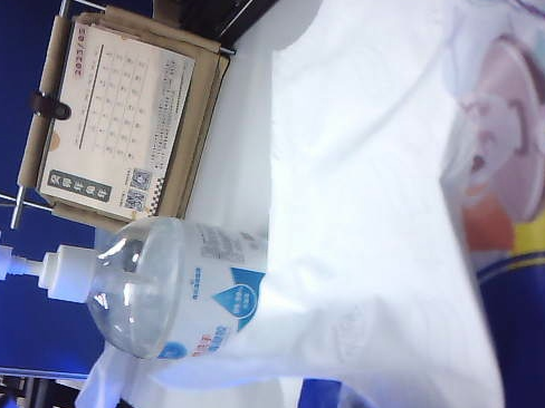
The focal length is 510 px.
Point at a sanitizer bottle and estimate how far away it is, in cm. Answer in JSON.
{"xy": [172, 285], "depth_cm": 27.8}
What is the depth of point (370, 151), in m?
0.239
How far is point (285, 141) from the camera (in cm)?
31.1
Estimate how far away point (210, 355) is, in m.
0.294
